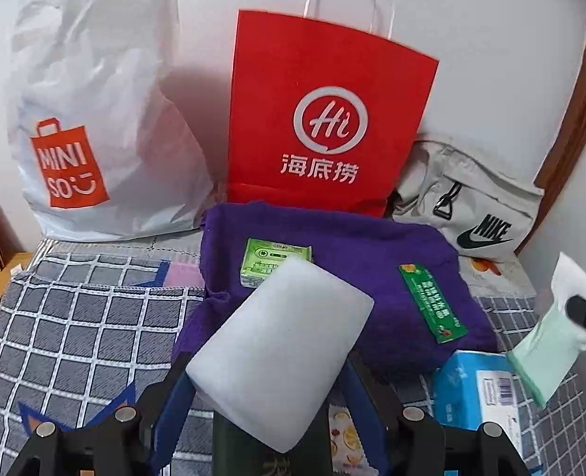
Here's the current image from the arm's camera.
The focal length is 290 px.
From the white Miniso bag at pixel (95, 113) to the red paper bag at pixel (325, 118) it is 0.235 m.
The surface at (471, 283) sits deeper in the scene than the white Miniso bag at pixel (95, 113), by 0.220 m.
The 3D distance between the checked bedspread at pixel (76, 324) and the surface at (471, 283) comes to 0.549 m.
